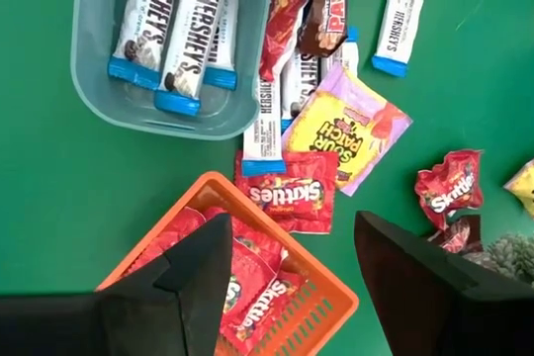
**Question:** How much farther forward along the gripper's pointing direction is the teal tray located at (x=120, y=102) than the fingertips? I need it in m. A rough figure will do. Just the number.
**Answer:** 0.12

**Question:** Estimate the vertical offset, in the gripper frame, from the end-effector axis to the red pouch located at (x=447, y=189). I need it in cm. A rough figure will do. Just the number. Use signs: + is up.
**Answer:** -5

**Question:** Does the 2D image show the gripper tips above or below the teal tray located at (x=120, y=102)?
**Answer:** below

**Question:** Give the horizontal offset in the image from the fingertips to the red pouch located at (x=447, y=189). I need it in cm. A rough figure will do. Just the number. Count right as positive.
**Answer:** 16

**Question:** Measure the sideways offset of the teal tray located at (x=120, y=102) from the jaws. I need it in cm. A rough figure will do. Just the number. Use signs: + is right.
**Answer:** -10

